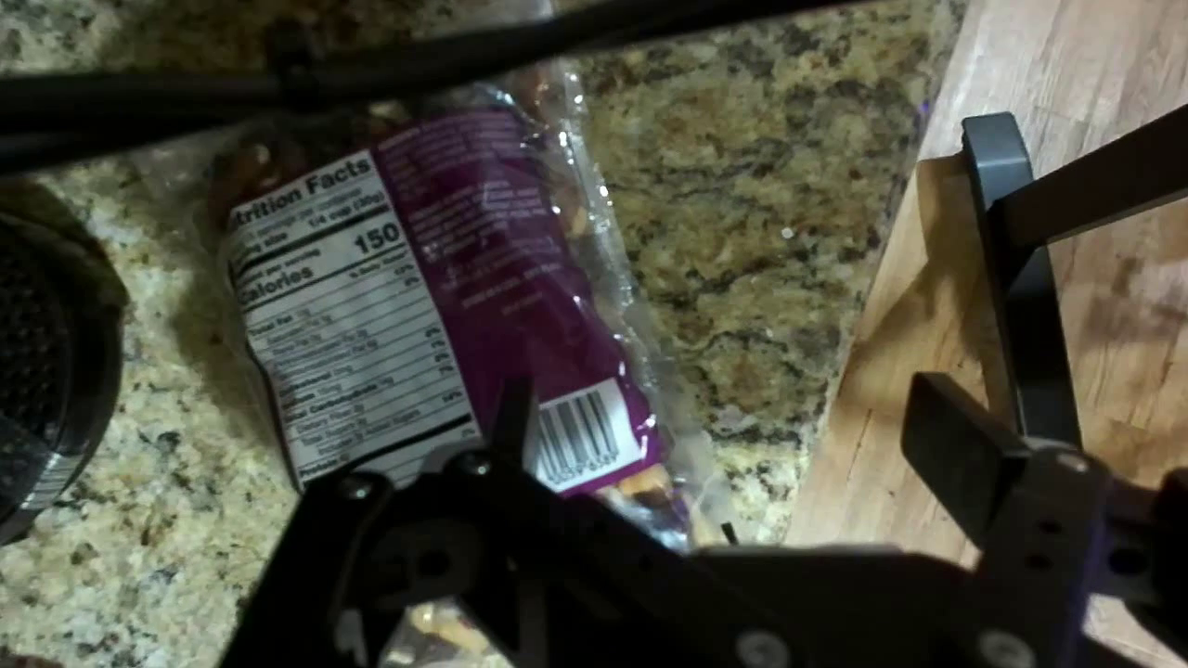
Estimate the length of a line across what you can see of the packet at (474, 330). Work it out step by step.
Real size: about 12.2 cm
Opposite edges: (263, 409), (629, 273)
Apparent size = sqrt((629 - 263)^2 + (409 - 273)^2) = 390 px
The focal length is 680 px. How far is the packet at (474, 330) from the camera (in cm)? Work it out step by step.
Depth = focal length * real size / apparent size = 680 * 12.2 / 390 = 21.3 cm
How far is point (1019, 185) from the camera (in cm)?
101.1
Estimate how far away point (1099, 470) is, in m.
0.12
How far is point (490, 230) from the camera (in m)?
0.20
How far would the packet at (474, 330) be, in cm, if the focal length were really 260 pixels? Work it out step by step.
Depth = focal length * real size / apparent size = 260 * 12.2 / 390 = 8.1 cm
